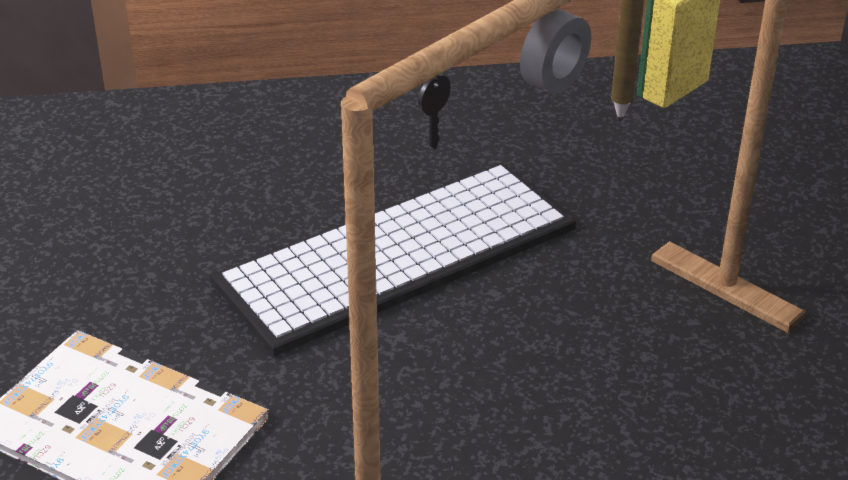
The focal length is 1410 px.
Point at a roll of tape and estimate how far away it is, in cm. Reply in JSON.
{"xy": [555, 51], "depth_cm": 94.1}
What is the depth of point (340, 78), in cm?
171.6
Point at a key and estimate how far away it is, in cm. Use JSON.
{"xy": [433, 103], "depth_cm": 89.7}
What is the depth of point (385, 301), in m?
1.367
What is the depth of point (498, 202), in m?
1.488
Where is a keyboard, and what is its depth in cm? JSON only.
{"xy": [408, 255], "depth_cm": 142.1}
